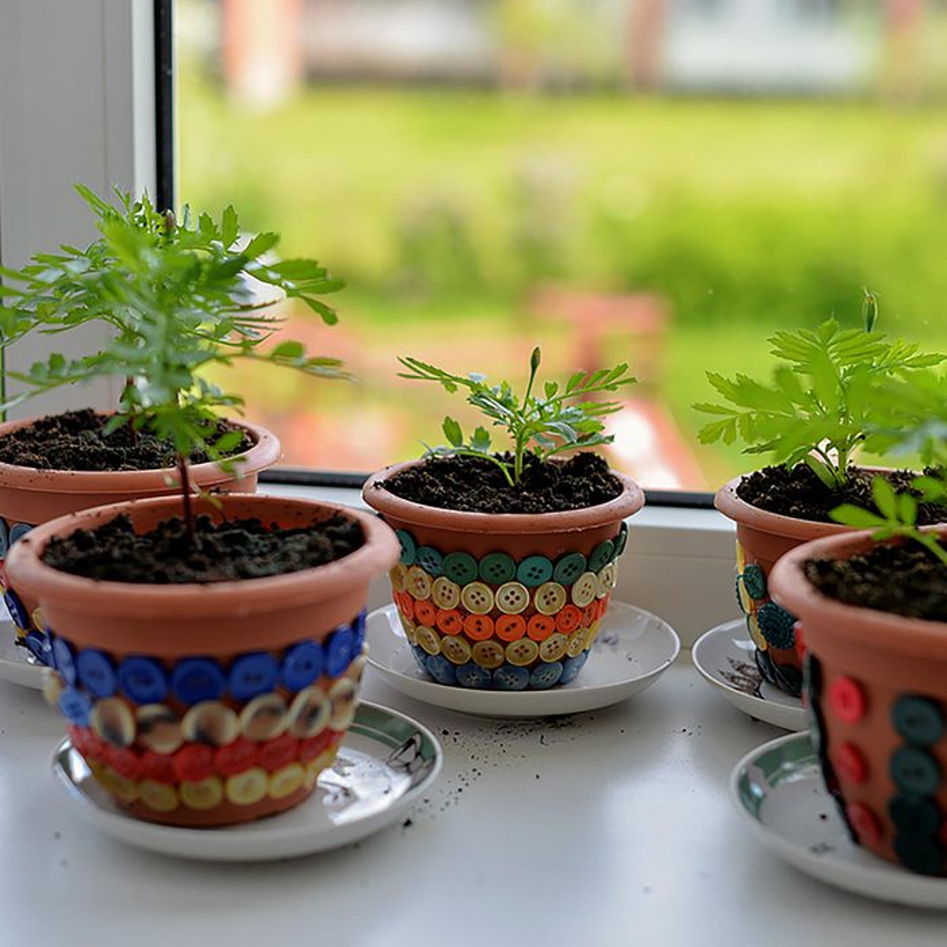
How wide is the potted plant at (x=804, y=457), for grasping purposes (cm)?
11.3 cm.
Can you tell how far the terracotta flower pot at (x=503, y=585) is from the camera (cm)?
83.8 cm.
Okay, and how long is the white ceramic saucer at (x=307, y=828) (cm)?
14.4 cm.
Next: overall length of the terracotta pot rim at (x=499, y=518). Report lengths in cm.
12.3 cm.
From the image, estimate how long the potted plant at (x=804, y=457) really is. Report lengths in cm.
17.6 cm.
